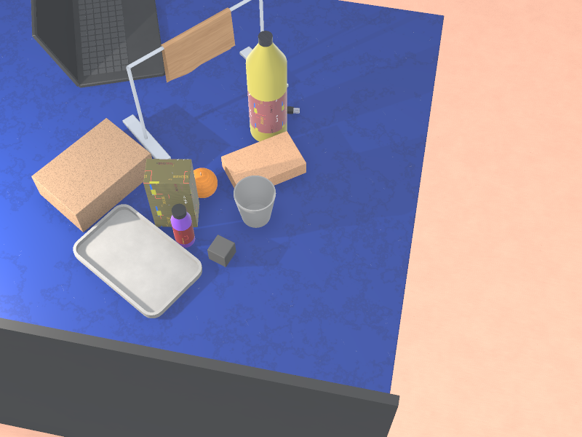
depth reading for the spot at (77, 146) - 1.79 m
more distant of the spot at (344, 30) / the box at pixel (170, 189) - the spot at (344, 30)
the spot at (281, 117) depth value - 1.83 m
farther target (the spot at (108, 34), the spot at (280, 305)) - the spot at (108, 34)
depth reading for the cup at pixel (254, 199) - 1.79 m
viewer distance to the spot at (465, 36) - 2.94 m
the spot at (115, 309) depth - 1.67 m
